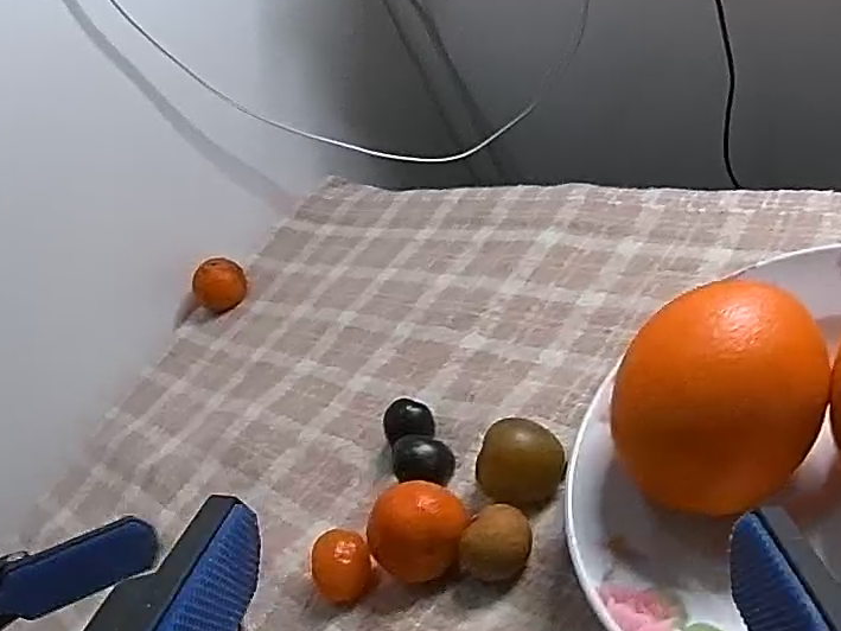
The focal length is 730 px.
Seen from the camera, which direction should I sweep my arm to get from the large smooth orange at (718, 407) over to the tangerine at (414, 524): left or right?
left
When packing a bag, which of the tangerine at (414, 524) or the large smooth orange at (718, 407) is the less bulky item to fit in?
the tangerine
Should the robot plan a wider path for the tangerine at (414, 524) than for the large smooth orange at (718, 407)?
no
